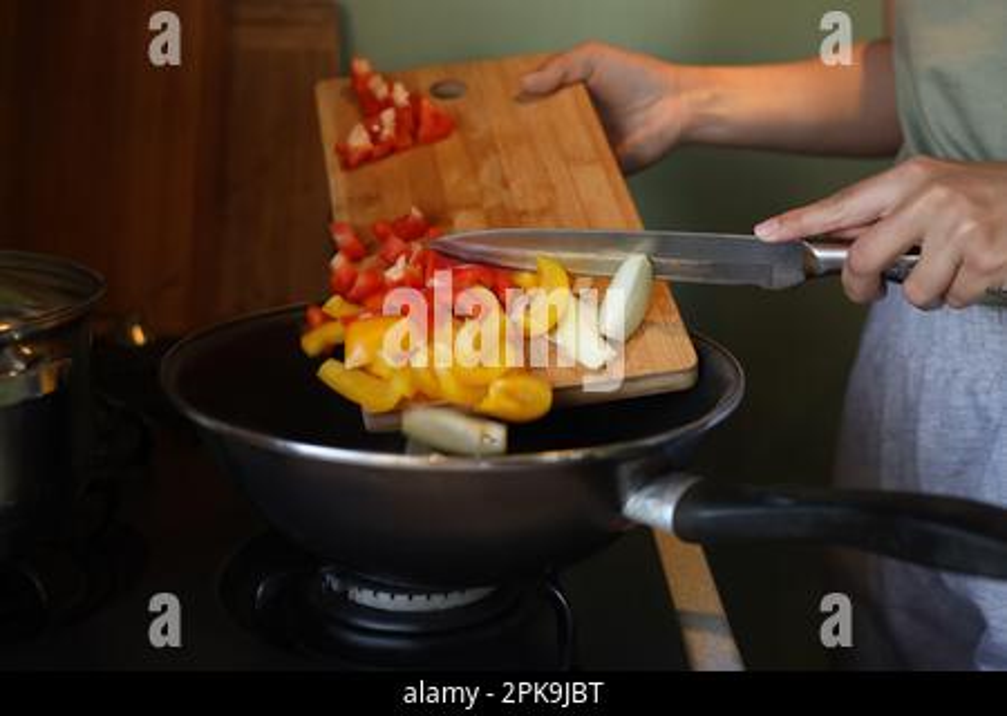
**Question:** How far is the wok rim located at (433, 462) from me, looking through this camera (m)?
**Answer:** 0.908 metres

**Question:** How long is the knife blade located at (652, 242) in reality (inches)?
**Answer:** 8.3 inches

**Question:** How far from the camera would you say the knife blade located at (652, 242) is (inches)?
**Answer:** 43.1 inches

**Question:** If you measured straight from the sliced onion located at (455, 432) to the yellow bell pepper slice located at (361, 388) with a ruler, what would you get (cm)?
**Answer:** 7.4 centimetres

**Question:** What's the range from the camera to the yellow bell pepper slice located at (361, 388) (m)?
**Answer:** 1.019 metres

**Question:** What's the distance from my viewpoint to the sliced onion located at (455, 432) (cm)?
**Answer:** 96.6 centimetres

